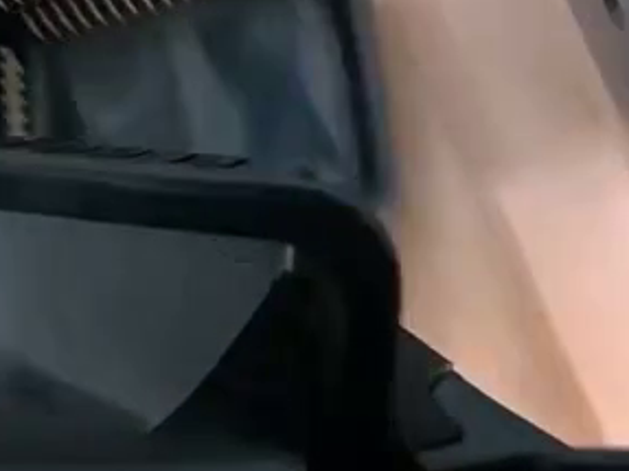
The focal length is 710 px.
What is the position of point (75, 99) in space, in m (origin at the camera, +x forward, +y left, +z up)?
(0.267, 0.093, 0.053)

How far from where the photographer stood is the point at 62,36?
26.5 cm

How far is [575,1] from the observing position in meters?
0.228

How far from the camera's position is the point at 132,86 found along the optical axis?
262mm

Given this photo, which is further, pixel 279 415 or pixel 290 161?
pixel 290 161

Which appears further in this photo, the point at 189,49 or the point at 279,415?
the point at 189,49

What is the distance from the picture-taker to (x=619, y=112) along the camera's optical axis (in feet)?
0.737

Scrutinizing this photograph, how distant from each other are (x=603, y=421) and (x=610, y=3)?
5.00 inches

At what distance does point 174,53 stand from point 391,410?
0.701ft

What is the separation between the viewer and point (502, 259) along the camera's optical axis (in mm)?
230

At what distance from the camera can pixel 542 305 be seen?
0.747 ft

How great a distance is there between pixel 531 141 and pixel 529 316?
54 mm

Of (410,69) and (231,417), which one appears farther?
(410,69)

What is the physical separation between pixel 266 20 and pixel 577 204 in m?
0.120

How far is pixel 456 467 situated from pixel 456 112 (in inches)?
7.37

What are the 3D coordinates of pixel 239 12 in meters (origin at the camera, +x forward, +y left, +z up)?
(0.252, 0.027, 0.081)

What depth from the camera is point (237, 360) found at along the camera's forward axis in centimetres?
7.8

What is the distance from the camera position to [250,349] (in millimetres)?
81

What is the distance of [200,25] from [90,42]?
1.79 inches

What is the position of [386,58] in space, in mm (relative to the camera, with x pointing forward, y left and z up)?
(239, -24, 60)

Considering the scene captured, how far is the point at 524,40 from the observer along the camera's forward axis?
9.07 inches
